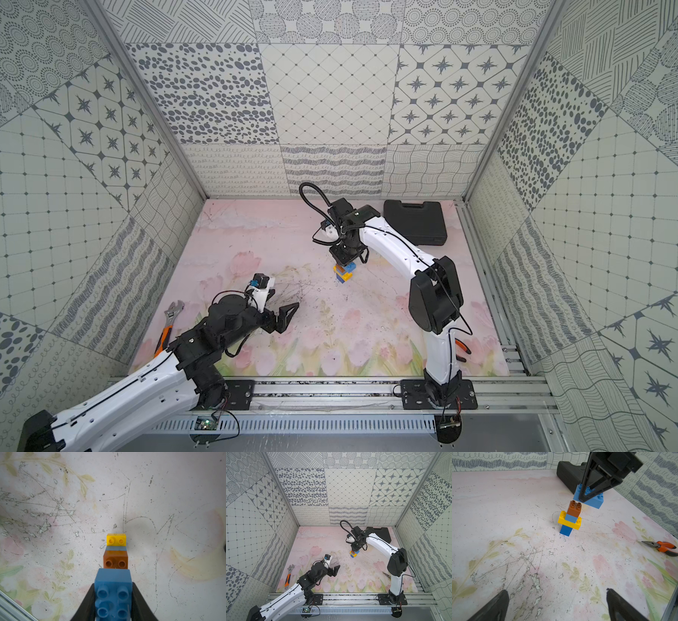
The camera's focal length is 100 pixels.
[INFO] the long blue brick at pixel (594,502) distance from viewpoint: 22.2 cm
[INFO] tool tip to the dark blue square brick at pixel (566,531): 22.7 cm
[INFO] finger alignment to the long blue brick at pixel (594,502): 8.2 cm right / 5.5 cm up
